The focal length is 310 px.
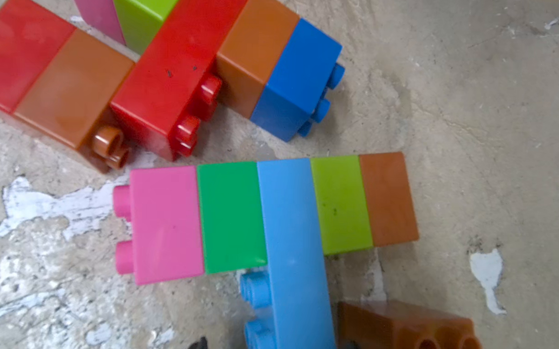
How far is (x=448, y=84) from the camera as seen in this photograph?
0.176 meters

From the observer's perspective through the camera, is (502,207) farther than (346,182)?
Yes

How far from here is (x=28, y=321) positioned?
10.0cm

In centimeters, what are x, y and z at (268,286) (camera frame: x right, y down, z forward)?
(-0.3, 3.3, 9.5)

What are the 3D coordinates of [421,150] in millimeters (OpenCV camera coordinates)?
(73, -11, 161)

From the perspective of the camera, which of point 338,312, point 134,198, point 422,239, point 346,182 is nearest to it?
point 134,198

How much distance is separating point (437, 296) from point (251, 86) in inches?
4.90

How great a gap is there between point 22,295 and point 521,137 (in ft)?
0.820

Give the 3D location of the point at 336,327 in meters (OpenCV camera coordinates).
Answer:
(0.024, 0.061, 0.130)

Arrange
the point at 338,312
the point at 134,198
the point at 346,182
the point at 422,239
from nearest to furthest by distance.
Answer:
the point at 134,198 < the point at 346,182 < the point at 338,312 < the point at 422,239

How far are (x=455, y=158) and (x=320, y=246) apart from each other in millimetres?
108

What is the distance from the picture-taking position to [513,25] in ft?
0.664

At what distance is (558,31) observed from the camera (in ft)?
0.704

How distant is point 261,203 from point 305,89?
0.042 metres

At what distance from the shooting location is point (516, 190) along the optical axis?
175mm

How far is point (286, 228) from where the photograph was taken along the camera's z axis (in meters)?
0.099

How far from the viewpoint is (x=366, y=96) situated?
0.158 m

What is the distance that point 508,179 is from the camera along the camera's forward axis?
0.573ft

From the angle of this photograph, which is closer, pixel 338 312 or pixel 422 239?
pixel 338 312

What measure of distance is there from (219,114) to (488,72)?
162 millimetres

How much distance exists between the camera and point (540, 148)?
18.7 cm

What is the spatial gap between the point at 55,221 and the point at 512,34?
0.867ft

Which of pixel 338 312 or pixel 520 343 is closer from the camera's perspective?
pixel 338 312
